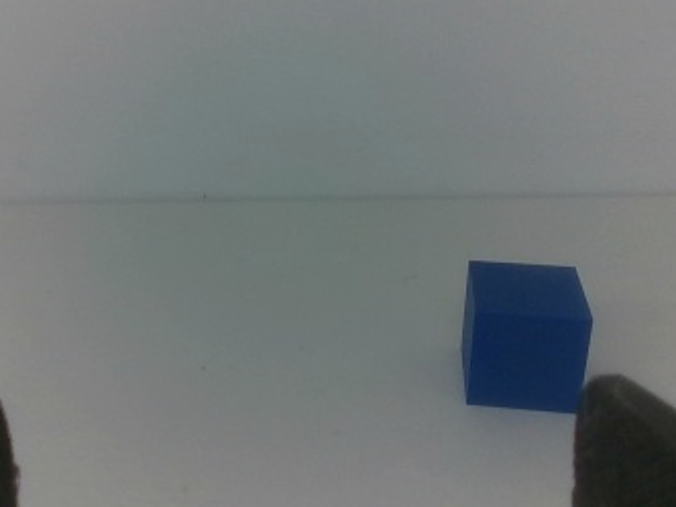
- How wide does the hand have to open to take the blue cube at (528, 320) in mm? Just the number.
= 53
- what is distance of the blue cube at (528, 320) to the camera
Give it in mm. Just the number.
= 406
